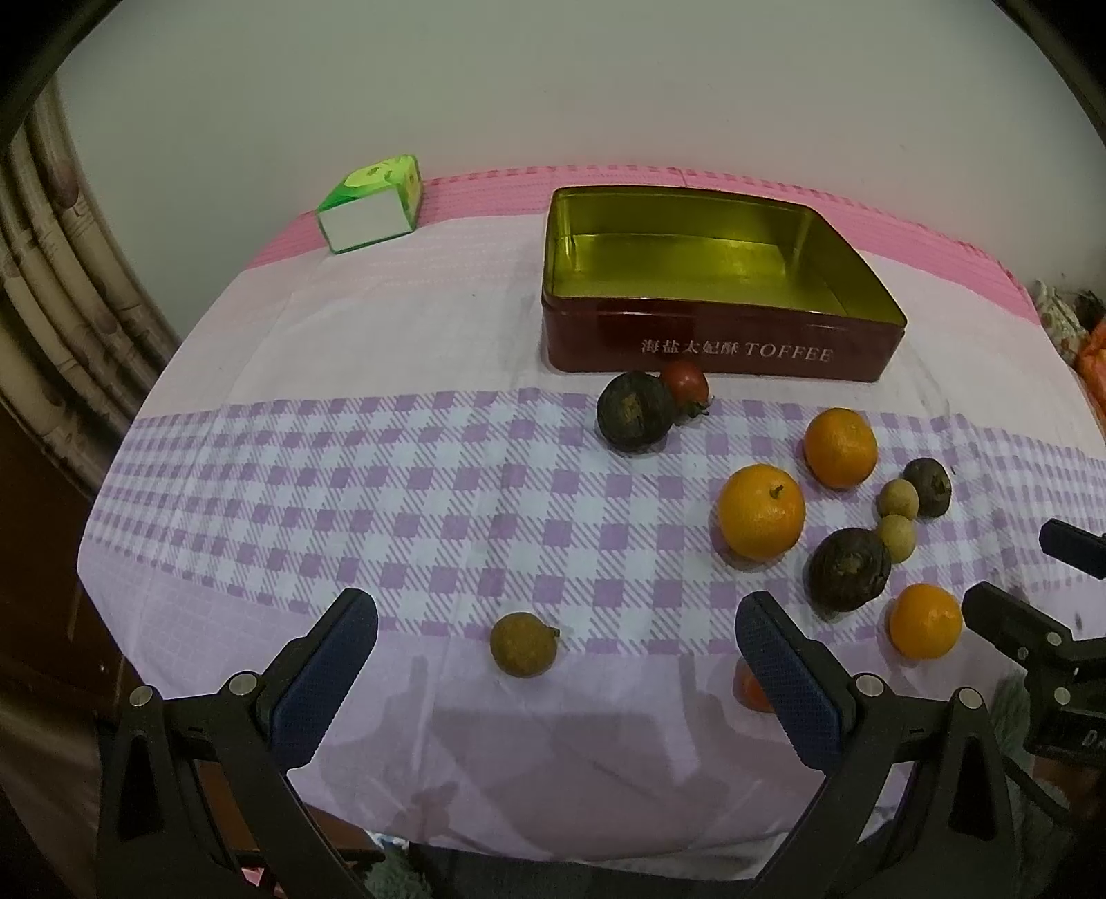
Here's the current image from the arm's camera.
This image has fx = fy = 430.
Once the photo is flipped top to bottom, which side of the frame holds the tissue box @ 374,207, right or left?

Left.

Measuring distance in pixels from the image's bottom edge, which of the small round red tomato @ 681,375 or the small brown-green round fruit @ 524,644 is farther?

The small round red tomato.

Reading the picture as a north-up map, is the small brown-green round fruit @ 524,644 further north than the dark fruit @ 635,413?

No.

